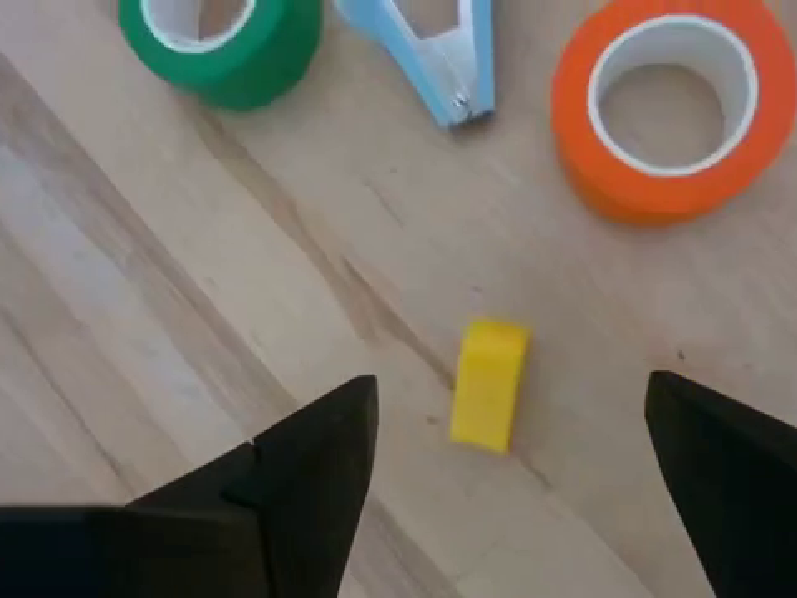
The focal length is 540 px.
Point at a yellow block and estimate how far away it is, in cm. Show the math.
Pixel: (495, 339)
Endpoints: (476, 444), (499, 322)
Span in the image = √((499 - 476)² + (444 - 322)²) = 124 px
True span ≈ 3.6 cm
Distance = focal length · true span / span in the image = 540 · 3.6 / 124 = 15.7 cm
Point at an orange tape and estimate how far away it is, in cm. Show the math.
Pixel: (713, 35)
Endpoints: (553, 112), (796, 112)
Span in the image = 796 - 553 = 243 px
True span ≈ 6.0 cm
Distance = focal length · true span / span in the image = 540 · 6.0 / 243 = 13.3 cm
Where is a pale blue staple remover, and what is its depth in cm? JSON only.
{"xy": [447, 58], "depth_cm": 15.9}
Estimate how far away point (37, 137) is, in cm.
21.0
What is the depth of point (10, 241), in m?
0.21
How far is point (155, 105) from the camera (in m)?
0.20
